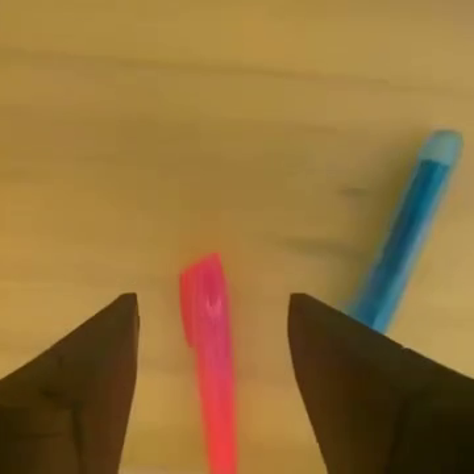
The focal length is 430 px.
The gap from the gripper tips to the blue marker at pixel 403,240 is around 0.06 meters.
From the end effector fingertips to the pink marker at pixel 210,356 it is 0.04 meters.
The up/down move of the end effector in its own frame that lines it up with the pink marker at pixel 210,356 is 0.03 meters down.
